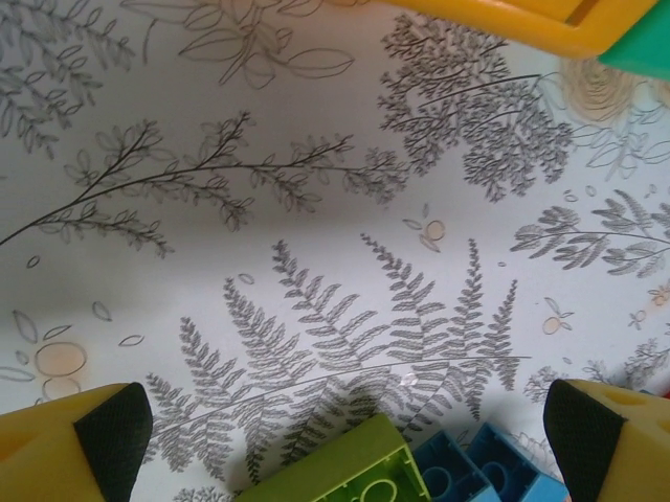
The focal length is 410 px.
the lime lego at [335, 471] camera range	14 centimetres
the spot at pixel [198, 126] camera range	12 centimetres
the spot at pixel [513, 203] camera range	15 centimetres
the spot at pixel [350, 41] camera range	12 centimetres
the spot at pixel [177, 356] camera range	13 centimetres
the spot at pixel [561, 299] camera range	17 centimetres
